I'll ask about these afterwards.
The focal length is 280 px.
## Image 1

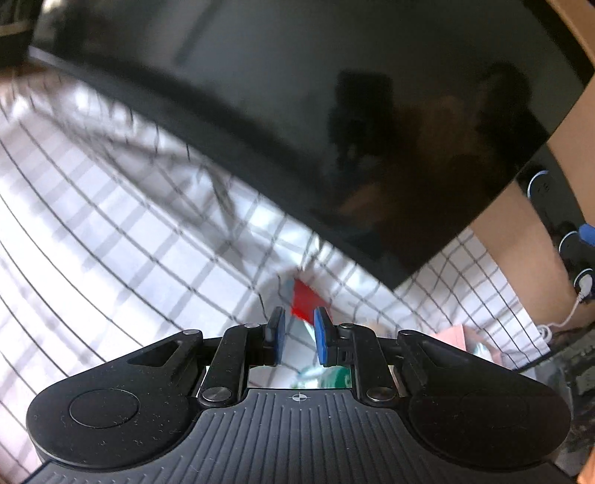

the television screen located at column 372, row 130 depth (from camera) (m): 0.253
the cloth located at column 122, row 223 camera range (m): 0.241
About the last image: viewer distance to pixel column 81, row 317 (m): 0.190
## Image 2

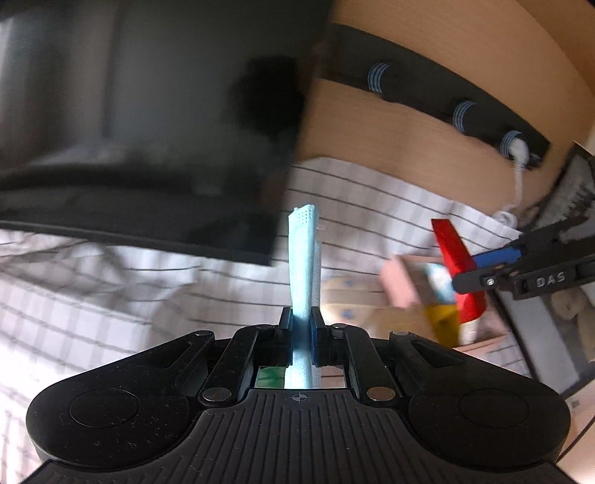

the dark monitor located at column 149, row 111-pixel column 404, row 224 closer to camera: dark monitor located at column 149, row 111
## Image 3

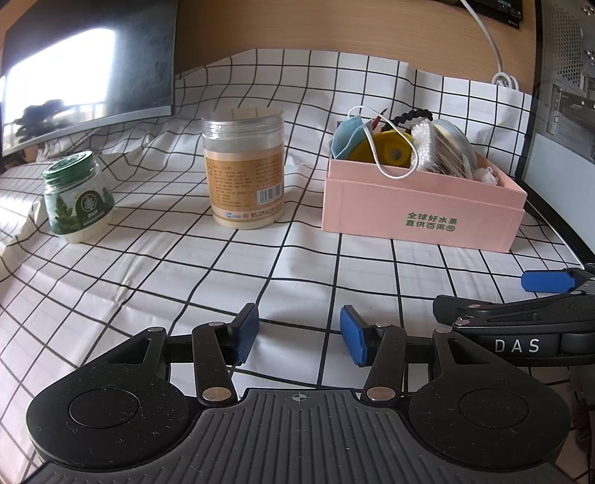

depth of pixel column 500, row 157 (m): 0.353
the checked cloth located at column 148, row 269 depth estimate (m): 0.210
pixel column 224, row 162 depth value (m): 0.228
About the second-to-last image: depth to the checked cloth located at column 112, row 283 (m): 0.344
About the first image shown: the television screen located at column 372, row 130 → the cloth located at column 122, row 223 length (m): 0.265
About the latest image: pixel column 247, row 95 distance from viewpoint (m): 0.414
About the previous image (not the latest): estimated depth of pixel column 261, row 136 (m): 0.266
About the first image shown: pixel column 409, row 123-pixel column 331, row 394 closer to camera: pixel column 331, row 394
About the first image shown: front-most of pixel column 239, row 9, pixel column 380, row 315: pixel column 239, row 9
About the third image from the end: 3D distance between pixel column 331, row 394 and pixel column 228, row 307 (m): 0.206
